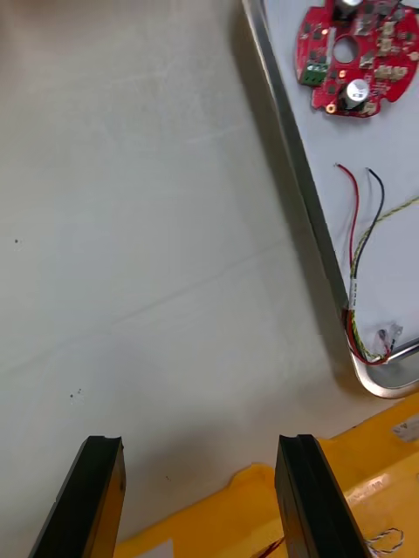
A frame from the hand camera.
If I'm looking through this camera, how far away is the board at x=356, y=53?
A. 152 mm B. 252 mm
B
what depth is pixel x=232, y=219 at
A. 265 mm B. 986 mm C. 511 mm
A
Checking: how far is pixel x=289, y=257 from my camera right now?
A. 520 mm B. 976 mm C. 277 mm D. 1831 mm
C
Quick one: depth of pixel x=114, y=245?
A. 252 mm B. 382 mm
A
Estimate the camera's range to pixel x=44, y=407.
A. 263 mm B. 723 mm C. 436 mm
A
